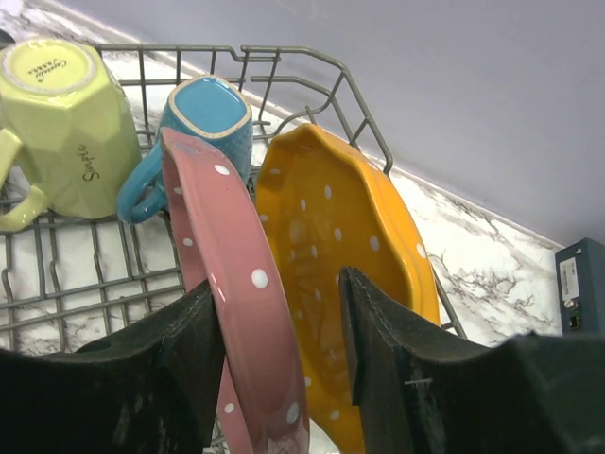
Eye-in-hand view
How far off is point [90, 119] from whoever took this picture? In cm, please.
22.5 cm
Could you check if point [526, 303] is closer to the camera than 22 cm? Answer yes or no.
no
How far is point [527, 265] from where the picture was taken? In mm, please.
432 mm
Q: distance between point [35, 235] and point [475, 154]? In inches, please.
16.6 in
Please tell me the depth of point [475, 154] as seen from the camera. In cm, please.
40.3 cm
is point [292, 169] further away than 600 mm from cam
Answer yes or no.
no
